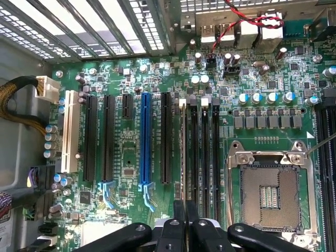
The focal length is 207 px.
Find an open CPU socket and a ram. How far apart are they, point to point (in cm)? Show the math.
Open CPU socket: pixel (270, 197), depth ≈ 18.8 cm
Ram: pixel (183, 152), depth ≈ 20.3 cm
Gap across the image ≈ 8.8 cm
Depth gap = 20.3 - 18.8 = 1.5 cm
Distance = sqrt(gap across the image^2 + depth gap^2) = sqrt(8.8^2 + 1.5^2) = 8.9 cm
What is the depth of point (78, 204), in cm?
21.8
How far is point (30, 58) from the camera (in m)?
0.220
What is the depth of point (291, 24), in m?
0.192
